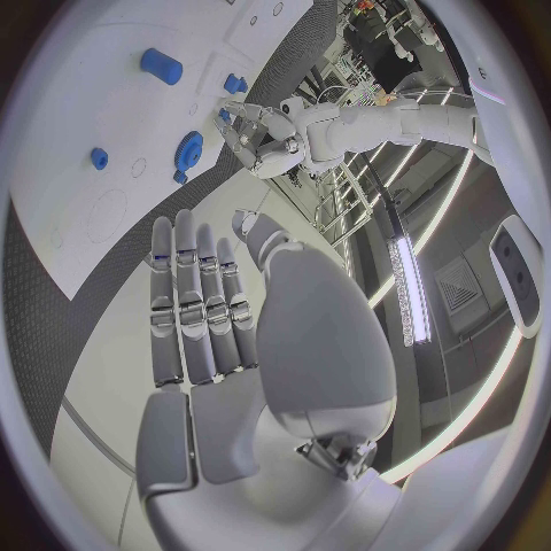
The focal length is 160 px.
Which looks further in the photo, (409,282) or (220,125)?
(409,282)

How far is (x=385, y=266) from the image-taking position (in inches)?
73.66

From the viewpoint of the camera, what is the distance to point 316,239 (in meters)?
1.232

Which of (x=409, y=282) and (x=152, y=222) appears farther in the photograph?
(x=409, y=282)

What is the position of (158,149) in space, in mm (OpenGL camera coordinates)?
(-152, 138, -154)

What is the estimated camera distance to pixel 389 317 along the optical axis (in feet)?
5.310

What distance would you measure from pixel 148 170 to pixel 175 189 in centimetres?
10.9

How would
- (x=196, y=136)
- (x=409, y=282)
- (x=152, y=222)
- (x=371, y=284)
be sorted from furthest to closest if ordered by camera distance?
(x=371, y=284)
(x=409, y=282)
(x=152, y=222)
(x=196, y=136)

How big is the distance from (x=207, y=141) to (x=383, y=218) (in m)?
2.754

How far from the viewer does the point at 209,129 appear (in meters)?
0.231

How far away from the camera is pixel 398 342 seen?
1406mm

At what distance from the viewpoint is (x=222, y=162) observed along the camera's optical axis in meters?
0.417

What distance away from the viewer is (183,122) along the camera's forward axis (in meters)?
0.160

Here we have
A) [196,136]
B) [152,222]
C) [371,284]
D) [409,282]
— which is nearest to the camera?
[196,136]

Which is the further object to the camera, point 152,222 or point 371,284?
point 371,284

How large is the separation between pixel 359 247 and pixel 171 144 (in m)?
2.747

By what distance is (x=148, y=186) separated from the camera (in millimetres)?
181

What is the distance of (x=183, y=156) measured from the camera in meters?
0.201

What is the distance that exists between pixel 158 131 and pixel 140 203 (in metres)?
0.100

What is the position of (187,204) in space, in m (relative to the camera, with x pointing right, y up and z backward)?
(-0.230, 0.157, -0.382)

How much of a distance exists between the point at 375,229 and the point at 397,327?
1.328 m

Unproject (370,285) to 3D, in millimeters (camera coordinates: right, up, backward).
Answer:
(1487, -125, -2009)

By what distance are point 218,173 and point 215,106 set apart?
0.920 ft
